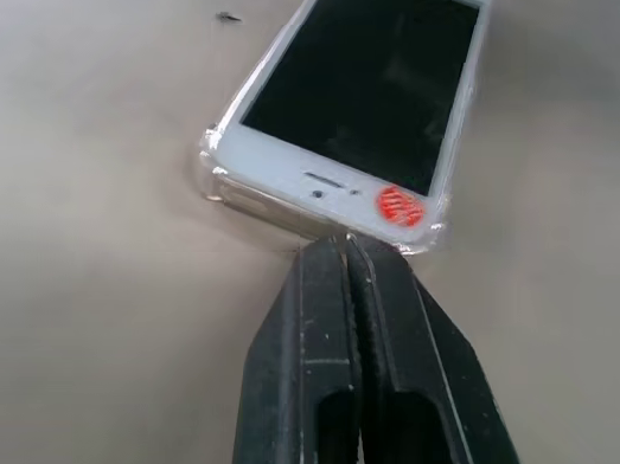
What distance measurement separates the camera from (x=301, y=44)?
13.1 cm

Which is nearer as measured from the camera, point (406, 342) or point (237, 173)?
point (406, 342)

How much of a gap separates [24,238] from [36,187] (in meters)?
0.013

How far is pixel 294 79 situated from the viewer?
124mm

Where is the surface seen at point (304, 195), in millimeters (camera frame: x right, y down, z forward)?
(-1, -8, 106)

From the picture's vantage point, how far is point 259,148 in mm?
110

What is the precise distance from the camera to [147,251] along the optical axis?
0.101 metres

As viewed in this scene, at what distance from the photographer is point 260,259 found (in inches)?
4.30

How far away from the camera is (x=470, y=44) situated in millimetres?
147

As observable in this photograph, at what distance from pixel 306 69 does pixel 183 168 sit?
43 millimetres

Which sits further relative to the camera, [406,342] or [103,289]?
[103,289]

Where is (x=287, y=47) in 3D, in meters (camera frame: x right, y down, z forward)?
(-0.006, -0.051, 0.130)

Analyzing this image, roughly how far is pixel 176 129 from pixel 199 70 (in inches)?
0.88

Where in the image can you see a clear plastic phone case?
(211, 181)

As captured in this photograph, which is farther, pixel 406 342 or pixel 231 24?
pixel 231 24

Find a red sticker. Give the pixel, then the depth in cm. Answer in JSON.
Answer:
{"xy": [398, 206], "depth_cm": 11.1}

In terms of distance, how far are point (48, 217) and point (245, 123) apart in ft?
0.161

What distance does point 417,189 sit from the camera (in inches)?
4.50

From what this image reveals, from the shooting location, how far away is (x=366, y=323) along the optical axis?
67mm
